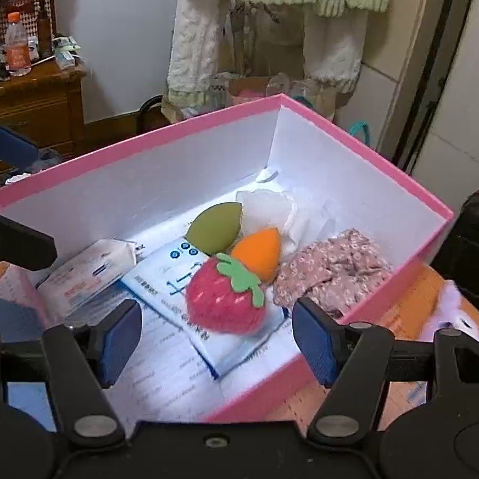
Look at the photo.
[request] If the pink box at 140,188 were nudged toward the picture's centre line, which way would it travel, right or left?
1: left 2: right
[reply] 2
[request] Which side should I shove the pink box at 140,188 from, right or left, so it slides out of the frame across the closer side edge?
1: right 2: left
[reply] 1
